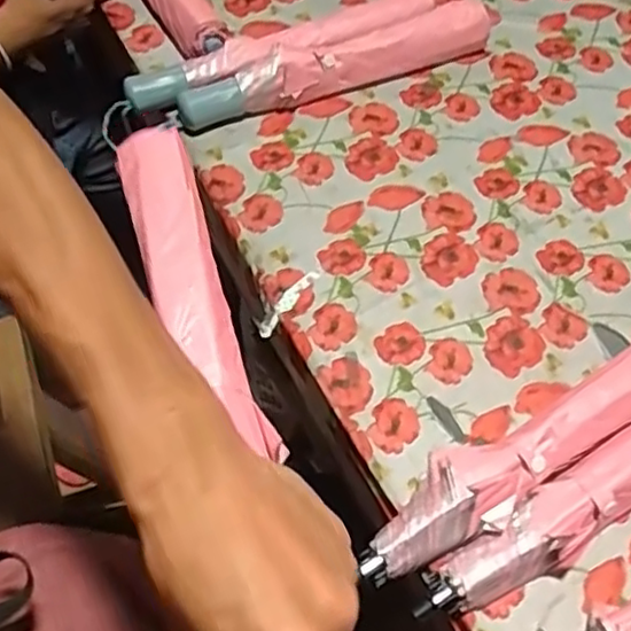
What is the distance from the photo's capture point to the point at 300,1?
0.895 metres

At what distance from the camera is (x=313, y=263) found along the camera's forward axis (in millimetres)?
664

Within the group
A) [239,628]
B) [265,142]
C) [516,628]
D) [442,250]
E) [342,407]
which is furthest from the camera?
[265,142]

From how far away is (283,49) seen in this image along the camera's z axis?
74.3 centimetres

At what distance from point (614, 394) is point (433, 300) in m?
0.168

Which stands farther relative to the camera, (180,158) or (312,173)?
(312,173)

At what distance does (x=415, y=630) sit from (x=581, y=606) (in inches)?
24.27

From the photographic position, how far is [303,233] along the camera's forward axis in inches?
26.96

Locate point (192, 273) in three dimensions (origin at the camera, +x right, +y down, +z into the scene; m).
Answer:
(-0.069, -0.024, 0.416)

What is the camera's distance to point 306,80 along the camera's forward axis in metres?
0.758

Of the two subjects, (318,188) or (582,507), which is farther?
(318,188)

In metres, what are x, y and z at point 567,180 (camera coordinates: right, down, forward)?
(0.252, -0.135, 0.732)

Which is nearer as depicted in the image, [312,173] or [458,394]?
[458,394]

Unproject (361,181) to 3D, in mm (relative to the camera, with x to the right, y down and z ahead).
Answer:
(46, -131, 721)

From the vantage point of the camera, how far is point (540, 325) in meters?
0.641

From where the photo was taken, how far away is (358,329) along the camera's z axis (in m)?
0.630

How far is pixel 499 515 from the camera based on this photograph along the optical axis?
20.50 inches

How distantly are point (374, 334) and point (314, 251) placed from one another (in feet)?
0.327

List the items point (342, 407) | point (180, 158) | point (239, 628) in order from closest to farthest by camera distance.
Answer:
point (239, 628), point (180, 158), point (342, 407)

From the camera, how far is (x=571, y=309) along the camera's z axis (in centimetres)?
65.3

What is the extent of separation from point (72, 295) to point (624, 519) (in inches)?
17.30

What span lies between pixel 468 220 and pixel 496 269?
5.8 cm

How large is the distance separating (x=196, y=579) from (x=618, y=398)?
392mm
